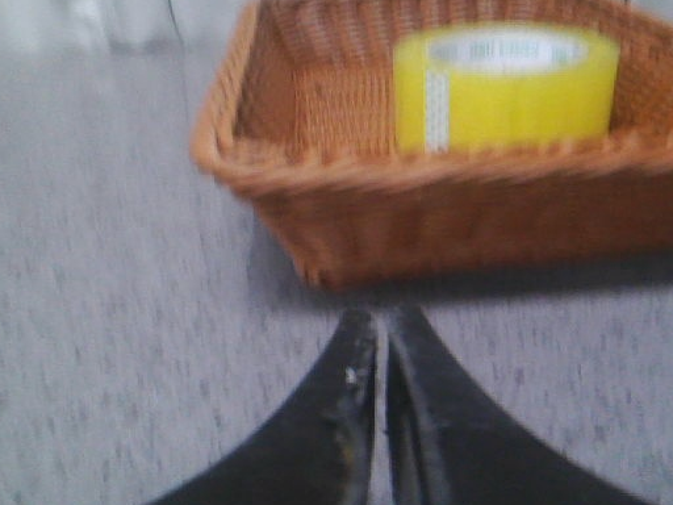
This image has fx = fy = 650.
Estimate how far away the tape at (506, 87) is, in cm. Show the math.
Physical span ~ 10.1 cm
Edges: (395, 89), (614, 82)
Apparent span = sqrt((614 - 395)**2 + (89 - 82)**2) = 219 px
Depth = focal length * physical span / apparent span = 650 * 10.1 / 219 = 30.0 cm
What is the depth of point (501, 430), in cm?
7.3
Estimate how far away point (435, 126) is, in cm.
29.8
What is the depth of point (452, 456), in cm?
6.6
